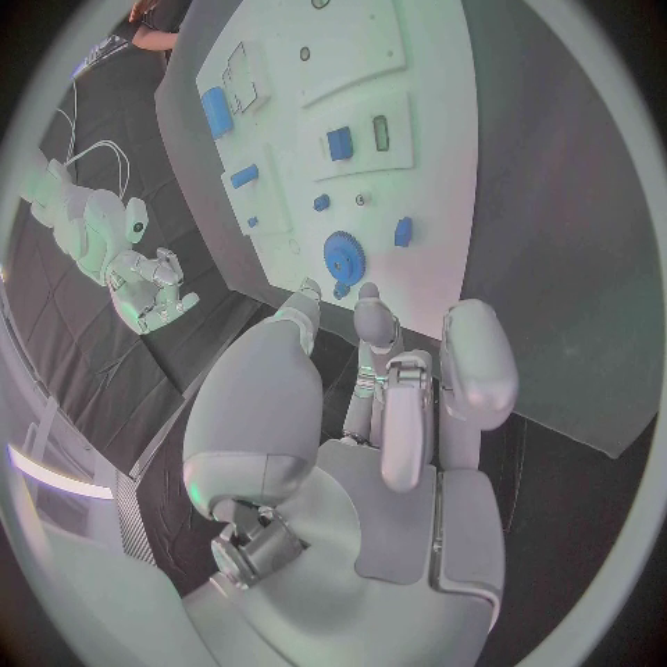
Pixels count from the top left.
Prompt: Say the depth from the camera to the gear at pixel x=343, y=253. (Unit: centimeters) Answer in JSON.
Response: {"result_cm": 21.2}

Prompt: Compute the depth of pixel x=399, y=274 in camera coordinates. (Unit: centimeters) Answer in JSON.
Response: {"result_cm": 20.0}

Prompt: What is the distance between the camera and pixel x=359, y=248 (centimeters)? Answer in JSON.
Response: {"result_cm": 20.4}

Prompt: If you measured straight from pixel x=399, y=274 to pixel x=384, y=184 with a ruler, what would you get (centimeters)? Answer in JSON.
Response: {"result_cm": 8.0}

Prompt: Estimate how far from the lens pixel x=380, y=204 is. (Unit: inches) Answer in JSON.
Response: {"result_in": 6.5}

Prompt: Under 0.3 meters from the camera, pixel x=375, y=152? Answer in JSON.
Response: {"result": true}

